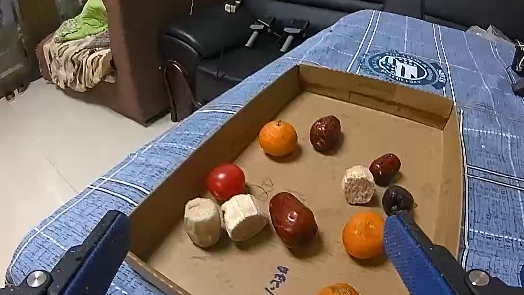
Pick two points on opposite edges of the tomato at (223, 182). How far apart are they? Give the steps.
Actual size ≈ 3.2 cm
Endpoints: (207, 190), (243, 173)
Size in the image = sqrt((243 - 207)^2 + (190 - 173)^2) = 40 px
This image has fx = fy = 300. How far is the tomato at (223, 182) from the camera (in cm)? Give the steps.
Depth = focal length * actual size / size in the image = 300 * 3.2 / 40 = 24.0 cm
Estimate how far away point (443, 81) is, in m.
0.416
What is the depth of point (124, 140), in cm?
159.0
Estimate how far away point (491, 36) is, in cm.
80.2
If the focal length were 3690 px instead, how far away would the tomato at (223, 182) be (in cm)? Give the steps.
Depth = focal length * actual size / size in the image = 3690 * 3.2 / 40 = 295.2 cm
